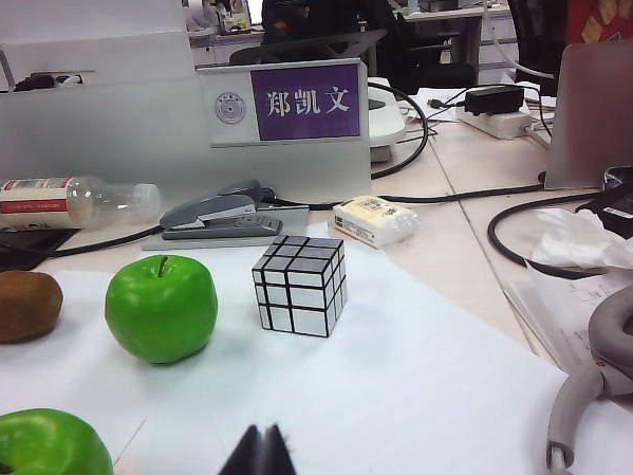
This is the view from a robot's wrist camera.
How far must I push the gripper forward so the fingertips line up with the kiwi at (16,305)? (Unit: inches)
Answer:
9.2
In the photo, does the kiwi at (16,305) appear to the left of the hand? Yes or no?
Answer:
yes
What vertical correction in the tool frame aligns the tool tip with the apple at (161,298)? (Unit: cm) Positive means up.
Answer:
-12.7
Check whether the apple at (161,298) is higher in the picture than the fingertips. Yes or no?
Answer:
yes
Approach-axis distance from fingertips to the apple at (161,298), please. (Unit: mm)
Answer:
204
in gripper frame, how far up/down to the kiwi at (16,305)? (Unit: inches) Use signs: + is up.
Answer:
-6.3
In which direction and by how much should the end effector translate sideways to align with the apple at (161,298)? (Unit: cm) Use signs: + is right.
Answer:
-9.8
